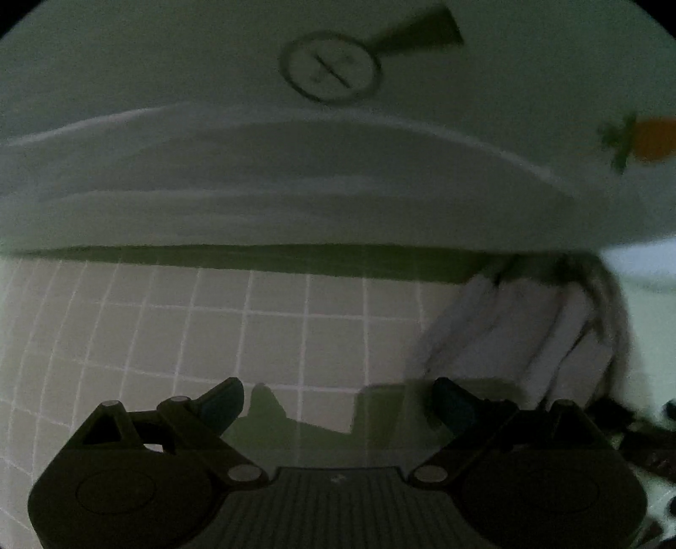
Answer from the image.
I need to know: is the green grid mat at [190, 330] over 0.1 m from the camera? Yes.
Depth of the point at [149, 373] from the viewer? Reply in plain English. 0.160 m.
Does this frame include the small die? No.
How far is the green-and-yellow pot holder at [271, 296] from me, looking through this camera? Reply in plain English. No green-and-yellow pot holder in view, so I can't say.
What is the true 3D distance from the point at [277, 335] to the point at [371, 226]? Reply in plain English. Just about 0.086 m.
